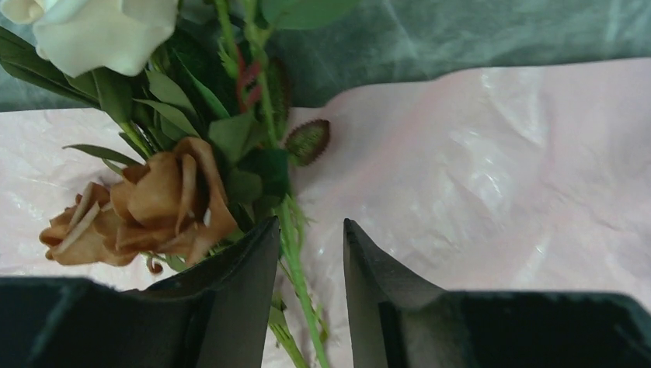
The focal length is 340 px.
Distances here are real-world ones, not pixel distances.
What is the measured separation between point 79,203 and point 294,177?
0.102 metres

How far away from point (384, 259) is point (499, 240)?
0.563ft

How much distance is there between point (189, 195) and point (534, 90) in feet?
0.665

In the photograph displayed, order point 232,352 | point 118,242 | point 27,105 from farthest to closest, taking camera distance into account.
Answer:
point 27,105 > point 118,242 > point 232,352

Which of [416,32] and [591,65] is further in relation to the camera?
[591,65]

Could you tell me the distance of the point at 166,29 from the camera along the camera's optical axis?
102 millimetres

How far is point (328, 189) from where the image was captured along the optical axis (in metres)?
0.192

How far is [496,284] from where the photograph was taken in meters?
0.243

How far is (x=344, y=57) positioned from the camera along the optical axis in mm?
178

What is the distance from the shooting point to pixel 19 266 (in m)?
0.180

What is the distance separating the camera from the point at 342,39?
0.175m

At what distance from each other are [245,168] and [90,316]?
0.110 meters

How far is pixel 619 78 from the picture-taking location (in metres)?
0.208

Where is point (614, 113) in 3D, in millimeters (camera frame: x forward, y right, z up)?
(215, 186, 45)

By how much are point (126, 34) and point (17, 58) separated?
0.043m

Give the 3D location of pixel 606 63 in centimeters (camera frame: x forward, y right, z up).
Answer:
(20.3, 17.1, 7.4)

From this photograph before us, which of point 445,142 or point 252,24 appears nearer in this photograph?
point 252,24

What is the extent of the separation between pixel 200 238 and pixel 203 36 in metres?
0.100

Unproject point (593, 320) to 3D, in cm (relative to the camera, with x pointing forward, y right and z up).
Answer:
(3.2, 2.6, -1.3)

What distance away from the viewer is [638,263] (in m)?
0.259

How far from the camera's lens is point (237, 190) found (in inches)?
5.24

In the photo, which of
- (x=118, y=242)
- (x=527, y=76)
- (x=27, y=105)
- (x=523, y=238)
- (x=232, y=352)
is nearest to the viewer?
(x=232, y=352)

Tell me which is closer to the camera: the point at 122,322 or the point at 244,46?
the point at 122,322
